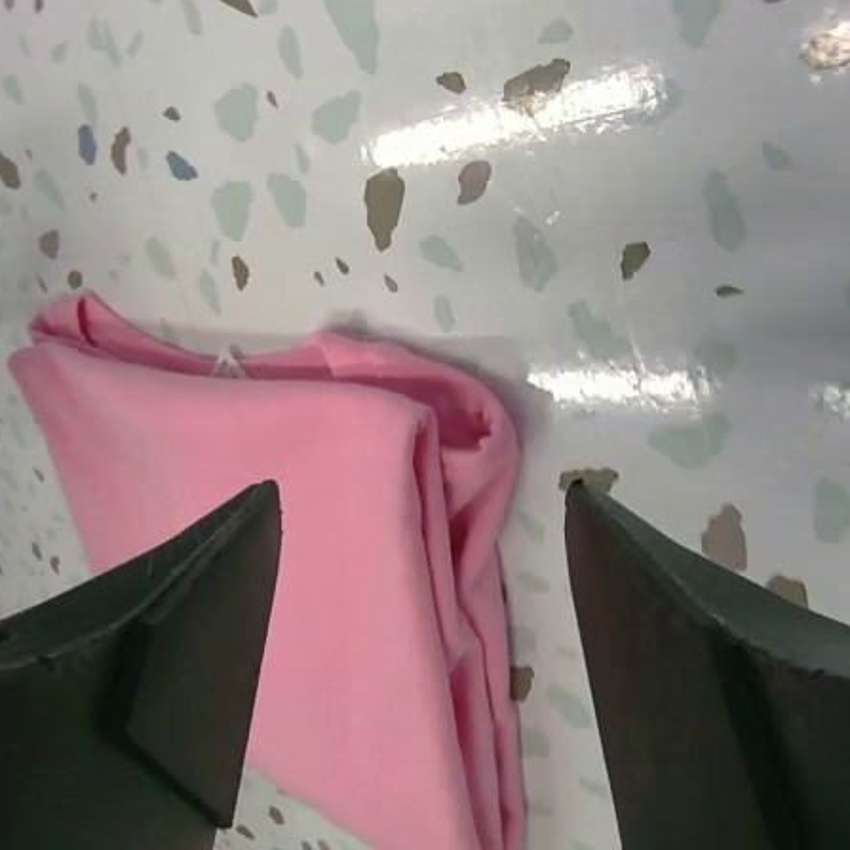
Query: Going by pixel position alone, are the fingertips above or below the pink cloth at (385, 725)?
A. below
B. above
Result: B.
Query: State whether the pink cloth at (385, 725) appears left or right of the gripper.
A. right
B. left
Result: B.
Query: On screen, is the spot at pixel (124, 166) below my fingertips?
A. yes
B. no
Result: B.
